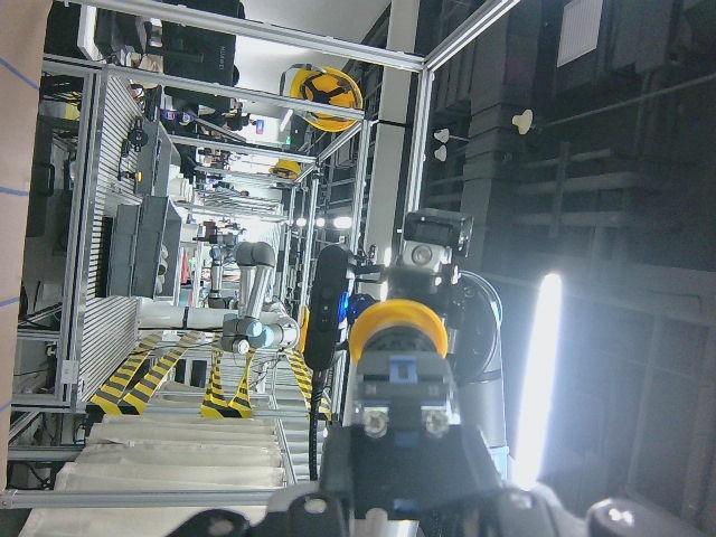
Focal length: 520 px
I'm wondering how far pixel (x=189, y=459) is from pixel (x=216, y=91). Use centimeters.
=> ~211.7 cm.
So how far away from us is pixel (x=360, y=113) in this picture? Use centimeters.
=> ~192.7 cm.
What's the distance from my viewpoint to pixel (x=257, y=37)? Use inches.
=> ~51.3 in.
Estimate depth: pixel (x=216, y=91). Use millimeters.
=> ~1808 mm.
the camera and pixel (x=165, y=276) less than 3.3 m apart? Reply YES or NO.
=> YES.
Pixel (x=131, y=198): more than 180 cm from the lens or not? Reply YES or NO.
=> YES.
